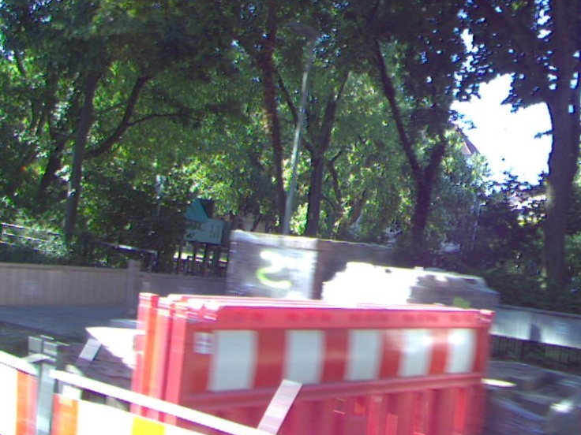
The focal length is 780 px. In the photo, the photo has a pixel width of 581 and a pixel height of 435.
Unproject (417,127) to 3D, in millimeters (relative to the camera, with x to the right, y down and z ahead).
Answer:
(2569, -1740, 15524)

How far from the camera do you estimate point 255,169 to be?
211ft

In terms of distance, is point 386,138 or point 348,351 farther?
point 386,138

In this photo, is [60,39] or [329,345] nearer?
[329,345]

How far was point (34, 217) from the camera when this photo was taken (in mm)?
22246

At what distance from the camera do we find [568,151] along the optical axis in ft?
37.4

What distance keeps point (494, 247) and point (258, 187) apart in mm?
48945

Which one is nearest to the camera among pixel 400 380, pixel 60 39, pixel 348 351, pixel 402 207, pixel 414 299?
pixel 348 351

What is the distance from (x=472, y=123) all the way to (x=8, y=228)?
13037 mm

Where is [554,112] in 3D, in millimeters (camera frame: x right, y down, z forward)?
(3955, -1541, 11336)

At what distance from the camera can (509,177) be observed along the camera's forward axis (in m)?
15.5

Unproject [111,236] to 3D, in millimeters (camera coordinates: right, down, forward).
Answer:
(-4004, 445, 18759)

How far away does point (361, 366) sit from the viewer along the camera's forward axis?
3.85 meters

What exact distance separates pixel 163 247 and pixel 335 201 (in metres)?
44.6

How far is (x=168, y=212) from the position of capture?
18.7 m

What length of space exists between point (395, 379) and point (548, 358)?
6.67 m

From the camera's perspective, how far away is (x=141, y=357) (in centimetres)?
484

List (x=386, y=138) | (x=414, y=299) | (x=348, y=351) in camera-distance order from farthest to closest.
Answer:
(x=386, y=138), (x=414, y=299), (x=348, y=351)

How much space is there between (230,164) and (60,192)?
35885 millimetres

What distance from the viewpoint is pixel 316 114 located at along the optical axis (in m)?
34.1

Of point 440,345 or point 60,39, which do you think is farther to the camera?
point 60,39

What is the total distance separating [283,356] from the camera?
3.49m

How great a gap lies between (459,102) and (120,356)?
10611mm
